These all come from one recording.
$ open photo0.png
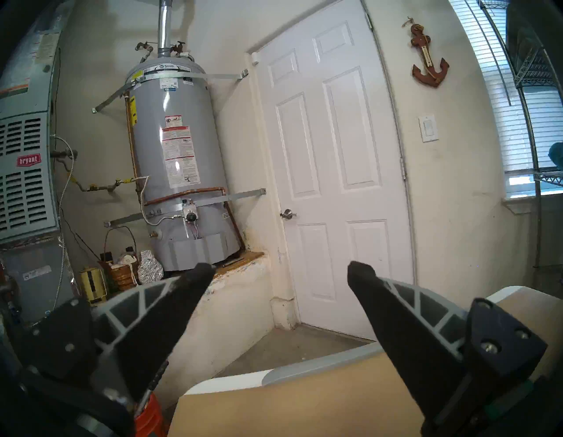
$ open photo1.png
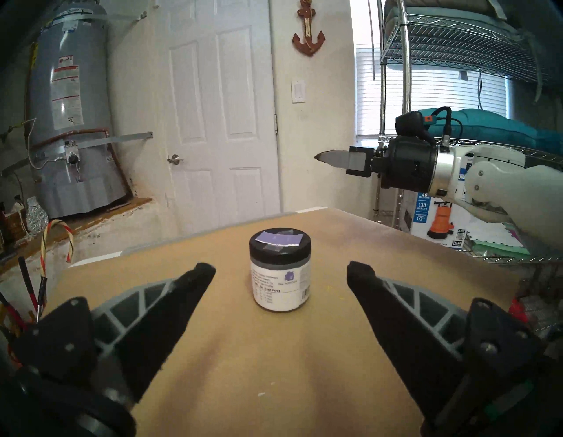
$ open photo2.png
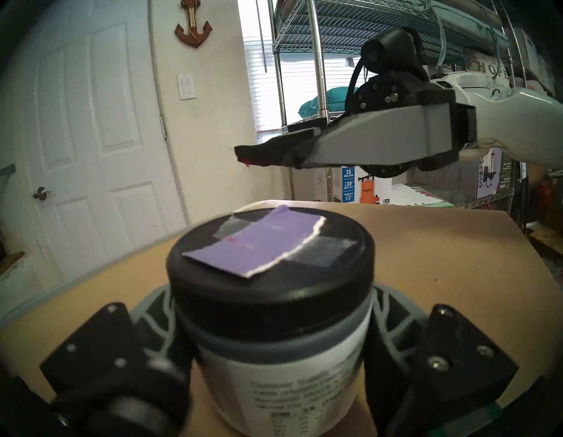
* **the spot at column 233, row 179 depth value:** 1.0 metres
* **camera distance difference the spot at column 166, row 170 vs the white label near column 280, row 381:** 0.9 metres
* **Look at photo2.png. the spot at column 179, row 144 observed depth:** 1.0 metres
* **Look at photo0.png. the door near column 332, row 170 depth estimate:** 1.2 metres
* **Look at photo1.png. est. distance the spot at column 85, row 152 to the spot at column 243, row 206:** 1.0 metres
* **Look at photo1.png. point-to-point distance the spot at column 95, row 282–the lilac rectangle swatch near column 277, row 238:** 0.3 metres
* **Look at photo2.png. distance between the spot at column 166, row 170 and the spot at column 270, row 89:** 0.7 metres
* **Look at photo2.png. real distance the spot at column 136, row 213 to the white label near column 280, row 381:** 1.2 metres
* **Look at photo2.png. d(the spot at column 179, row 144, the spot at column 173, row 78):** 0.3 metres
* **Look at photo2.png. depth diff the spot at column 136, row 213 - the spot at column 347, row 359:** 1.0 metres
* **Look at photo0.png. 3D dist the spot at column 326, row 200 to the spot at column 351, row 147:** 0.3 metres
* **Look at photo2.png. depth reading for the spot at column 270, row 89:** 1.0 metres
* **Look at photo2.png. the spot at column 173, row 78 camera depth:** 0.9 metres
